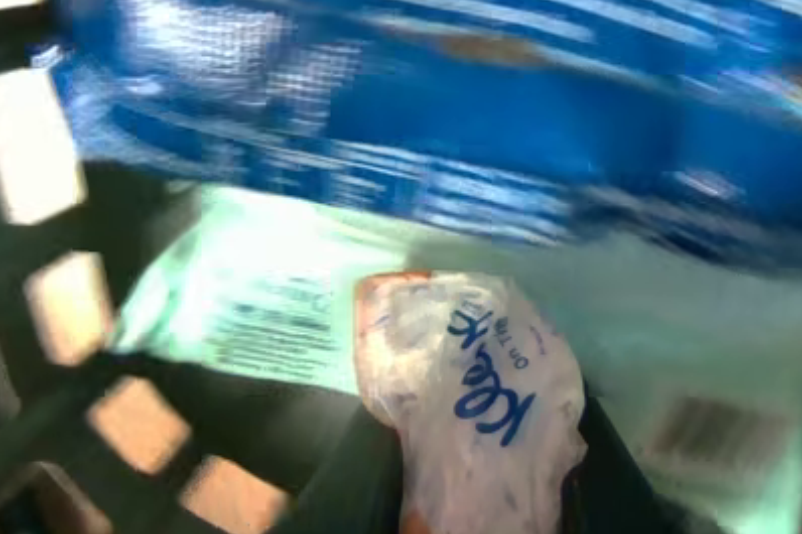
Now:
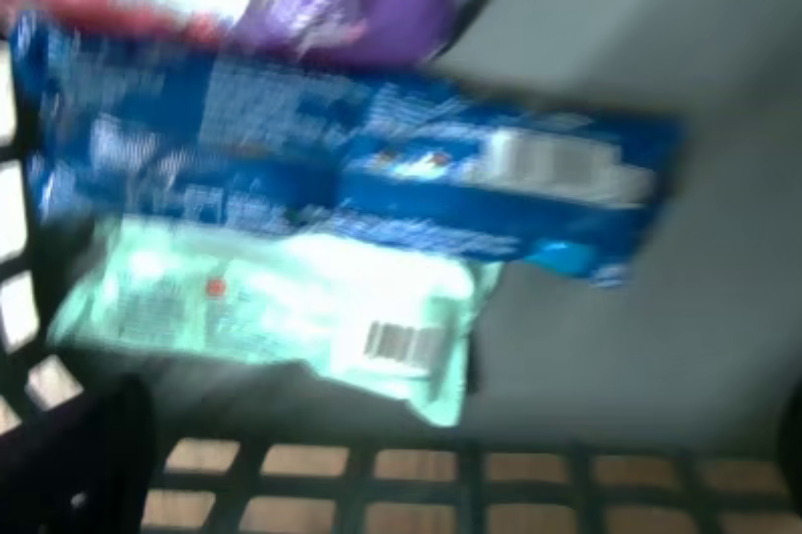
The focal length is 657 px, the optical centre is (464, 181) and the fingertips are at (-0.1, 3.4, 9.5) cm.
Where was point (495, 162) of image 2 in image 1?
out of view
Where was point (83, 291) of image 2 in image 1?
[162, 277]
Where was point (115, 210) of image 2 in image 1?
[193, 174]
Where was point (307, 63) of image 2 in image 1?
out of view
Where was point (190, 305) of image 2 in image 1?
[340, 332]
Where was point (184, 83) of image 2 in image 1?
out of view
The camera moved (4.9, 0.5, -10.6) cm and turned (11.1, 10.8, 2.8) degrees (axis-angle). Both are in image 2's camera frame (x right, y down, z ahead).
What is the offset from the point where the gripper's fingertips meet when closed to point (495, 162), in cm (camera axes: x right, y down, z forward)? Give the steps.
In image 1: out of view, so can't triangulate
Depth by eye ~ 19.1 cm
Right of the camera = (x - centre x) * depth / focal length = (495 - 464) * 19.1 / 657 = 0.9 cm
Down from the camera = (y - centre y) * depth / focal length = (162 - 181) * 19.1 / 657 = -0.6 cm
From the fingertips = (right, down, depth) - fingertips = (0.9, -0.6, 19.1) - (-0.1, 3.4, 9.5) = (1.0, -4.0, 9.6) cm
Is that point where the fingertips would close? no
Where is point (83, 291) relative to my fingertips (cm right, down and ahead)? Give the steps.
In image 1: (162, 277)
Lens distortion: small
Without the rotation = (162, 277) rotated by (-11.1, -10.8, -2.8) degrees = (-18, 454)
Shift in y = 454 - 291 = 163 px
Pixels from centre = 454 - 181 = 273 px
Depth = (focal length * move down - pixels from centre * move ahead) / shift = (657 * 0.5 - 273 * (-10.6)) / 163 = (328.5 - (-2893.8)) / 163 = 3222.3 / 163 = 19.8 cm
Right of the camera = (x - centre x) * depth / focal length = (83 - 464) * 19.8 / 657 = -11.5 cm
Down from the camera = (y - centre y) * depth / focal length = (291 - 181) * 19.8 / 657 = 3.3 cm
From the fingertips = (right, down, depth) - fingertips = (-11.5, 3.3, 19.8) - (-0.1, 3.4, 9.5) = (-11.4, -0.1, 10.3) cm
Is that point where the fingertips would close? no
